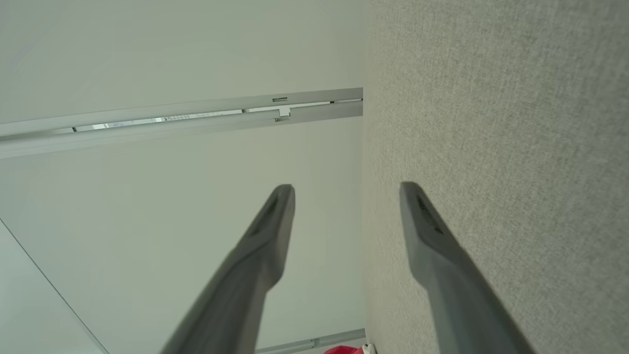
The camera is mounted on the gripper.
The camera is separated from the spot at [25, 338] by 38.5 inches.
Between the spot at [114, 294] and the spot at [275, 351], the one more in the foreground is the spot at [114, 294].
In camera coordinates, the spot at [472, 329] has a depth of 2.5 inches.
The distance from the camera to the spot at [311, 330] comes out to 49.7 inches.
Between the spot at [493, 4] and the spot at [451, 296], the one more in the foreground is the spot at [451, 296].
